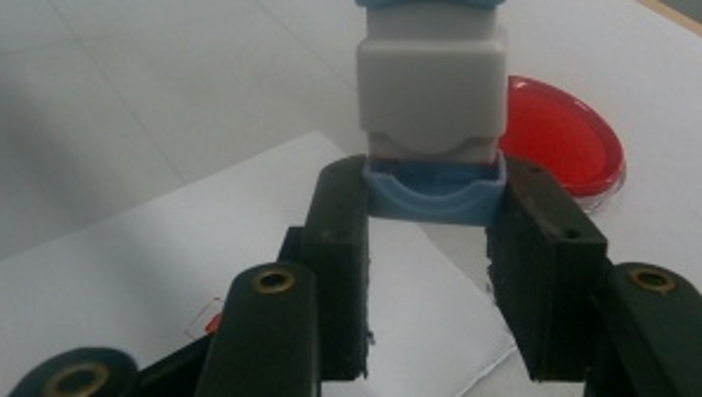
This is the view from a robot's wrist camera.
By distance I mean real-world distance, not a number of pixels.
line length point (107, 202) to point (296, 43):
12.2 centimetres
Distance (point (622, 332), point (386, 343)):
9.4 centimetres
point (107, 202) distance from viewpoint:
16.8 centimetres
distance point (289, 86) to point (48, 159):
9.6 centimetres
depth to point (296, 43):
24.9 centimetres
